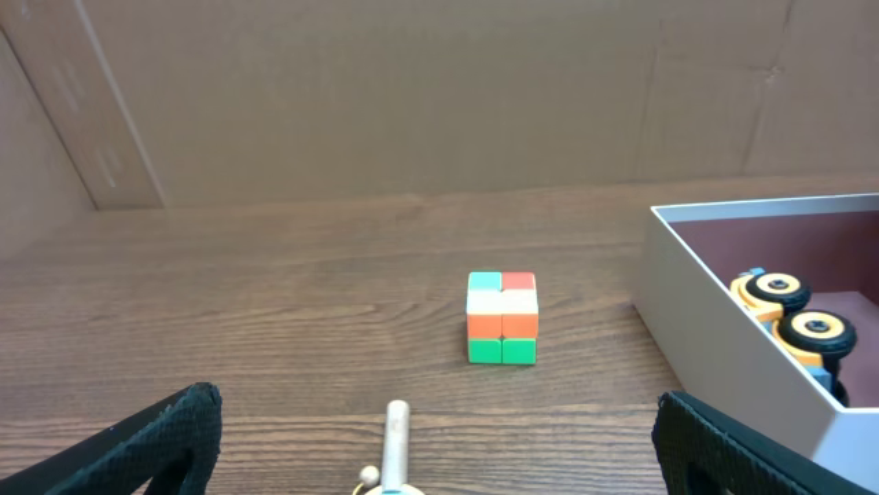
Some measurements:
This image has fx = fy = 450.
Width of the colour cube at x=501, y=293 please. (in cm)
4.8 centimetres
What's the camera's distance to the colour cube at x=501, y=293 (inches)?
12.6 inches
